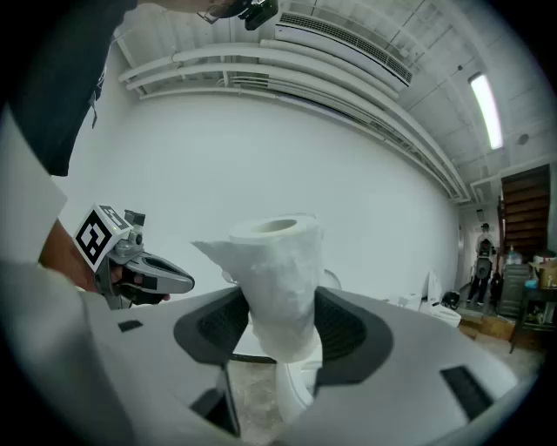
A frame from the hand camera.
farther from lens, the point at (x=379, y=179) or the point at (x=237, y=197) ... point at (x=379, y=179)
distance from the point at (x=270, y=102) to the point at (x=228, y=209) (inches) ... 50
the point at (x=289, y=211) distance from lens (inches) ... 40
